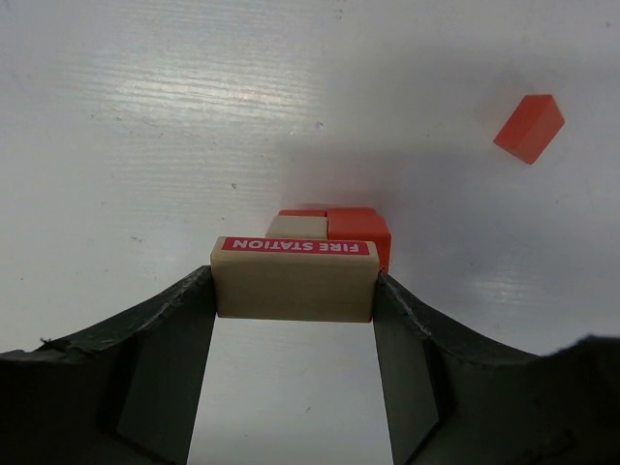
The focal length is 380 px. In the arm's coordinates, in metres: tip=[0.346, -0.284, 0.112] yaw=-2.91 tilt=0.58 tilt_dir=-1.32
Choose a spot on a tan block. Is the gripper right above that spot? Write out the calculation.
Tan block: pixel (292, 277)
Where the gripper would land: (294, 278)
Offset right in the picture ≈ 0.000 m
Offset up in the picture ≈ 0.006 m
Picture right, in the arm's axes = (cos(yaw), sin(yaw)) = (cos(-2.91), sin(-2.91)) = (-0.973, -0.230)
Picture up, in the arm's axes = (-sin(yaw), cos(yaw)) = (0.230, -0.973)
Move = offset right × picture right + offset up × picture up = 0.000 × (-0.973, -0.230) + 0.006 × (0.230, -0.973) = (0.001, -0.006) m
New position = tip + move = (0.346, -0.284) + (0.001, -0.006) = (0.347, -0.290) m
Distance to move = √(0.001² + (-0.006)²) = 0.006 m
Lined up (within 0.02 m)? 0.006 < 0.02, so yes
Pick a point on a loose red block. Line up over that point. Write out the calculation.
Loose red block: pixel (528, 127)
Where the gripper would land: (294, 278)
Offset right in the picture ≈ 0.115 m
Offset up in the picture ≈ 0.056 m
Picture right, in the arm's axes = (cos(yaw), sin(yaw)) = (cos(-2.91), sin(-2.91)) = (-0.973, -0.230)
Picture up, in the arm's axes = (-sin(yaw), cos(yaw)) = (0.230, -0.973)
Move = offset right × picture right + offset up × picture up = 0.115 × (-0.973, -0.230) + 0.056 × (0.230, -0.973) = (-0.099, -0.081) m
New position = tip + move = (0.346, -0.284) + (-0.099, -0.081) = (0.247, -0.365) m
Distance to move = √((-0.099)² + (-0.081)²) = 0.128 m
Lined up before the move (within 0.02 m)? 0.128 ≥ 0.02, so no
